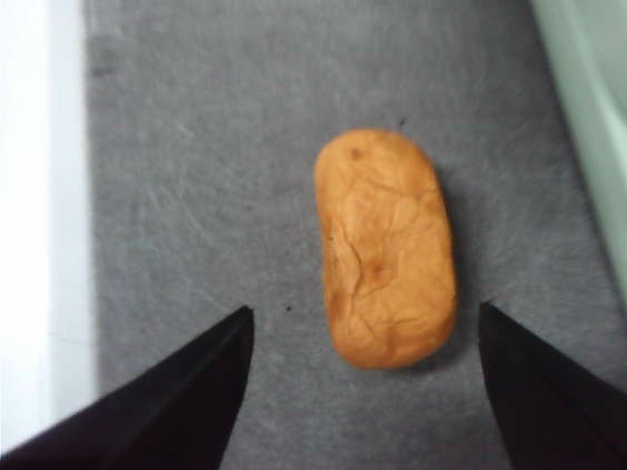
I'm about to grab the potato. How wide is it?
roughly 1.8 inches

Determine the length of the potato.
roughly 3.5 inches

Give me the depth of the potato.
roughly 6.9 inches

